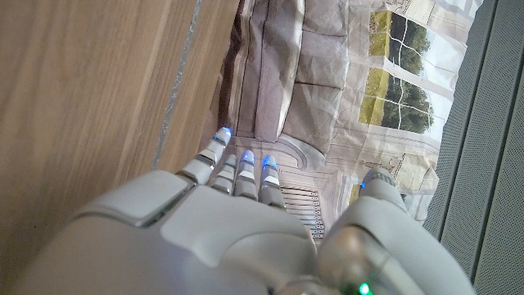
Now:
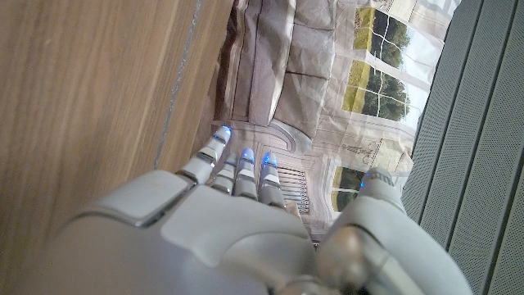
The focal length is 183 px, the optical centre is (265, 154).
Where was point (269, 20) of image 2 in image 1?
[276, 28]
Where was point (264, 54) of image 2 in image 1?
[271, 63]
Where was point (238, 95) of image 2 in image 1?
[243, 109]
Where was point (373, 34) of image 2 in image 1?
[391, 39]
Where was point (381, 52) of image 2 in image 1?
[400, 58]
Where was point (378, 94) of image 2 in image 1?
[399, 104]
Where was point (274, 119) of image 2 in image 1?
[283, 134]
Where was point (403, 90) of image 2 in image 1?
[425, 99]
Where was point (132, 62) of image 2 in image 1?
[103, 79]
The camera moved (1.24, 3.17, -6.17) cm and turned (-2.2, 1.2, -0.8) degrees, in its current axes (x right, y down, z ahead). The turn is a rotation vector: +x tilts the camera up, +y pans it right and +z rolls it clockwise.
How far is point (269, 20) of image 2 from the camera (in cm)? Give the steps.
Same point in image 1: (276, 28)
Lens distortion: small, but non-square pixels can throw off triangulation
Estimated depth ≈ 60.8 cm
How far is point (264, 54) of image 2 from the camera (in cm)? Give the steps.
Same point in image 1: (271, 63)
Lens distortion: small, but non-square pixels can throw off triangulation
Estimated depth ≈ 61.5 cm
